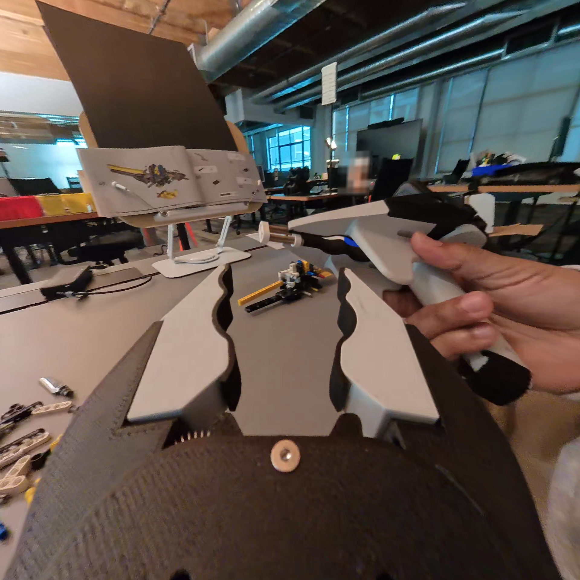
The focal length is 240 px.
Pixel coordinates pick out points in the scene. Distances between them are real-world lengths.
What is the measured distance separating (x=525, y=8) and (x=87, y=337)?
237.95 inches

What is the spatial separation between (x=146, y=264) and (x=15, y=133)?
287.78 inches

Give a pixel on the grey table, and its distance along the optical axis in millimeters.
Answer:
[78,329], 369 millimeters

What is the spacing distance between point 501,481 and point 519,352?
0.447 ft

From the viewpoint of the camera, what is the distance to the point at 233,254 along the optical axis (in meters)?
0.680

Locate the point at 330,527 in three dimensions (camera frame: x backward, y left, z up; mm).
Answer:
(-41, -7, -40)

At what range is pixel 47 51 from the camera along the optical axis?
4.350 meters

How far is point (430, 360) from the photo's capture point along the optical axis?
7.6cm

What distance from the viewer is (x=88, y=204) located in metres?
1.434

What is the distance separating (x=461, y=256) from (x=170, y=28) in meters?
6.219

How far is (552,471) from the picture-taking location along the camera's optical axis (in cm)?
17.4

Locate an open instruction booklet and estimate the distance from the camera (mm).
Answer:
(169, 178), 488 mm

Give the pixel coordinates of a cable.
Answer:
(77, 295)

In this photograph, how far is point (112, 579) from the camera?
1.44 inches

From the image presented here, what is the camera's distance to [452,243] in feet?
0.524

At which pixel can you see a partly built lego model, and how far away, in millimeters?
[288, 285], 432 millimeters

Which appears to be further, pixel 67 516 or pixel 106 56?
pixel 106 56

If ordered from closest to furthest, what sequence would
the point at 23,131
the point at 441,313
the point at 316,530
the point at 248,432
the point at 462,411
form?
the point at 316,530, the point at 462,411, the point at 441,313, the point at 248,432, the point at 23,131

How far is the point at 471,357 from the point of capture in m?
0.147

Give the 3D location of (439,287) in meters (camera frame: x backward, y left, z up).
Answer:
(-0.166, -0.102, 0.002)

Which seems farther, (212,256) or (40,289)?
(212,256)
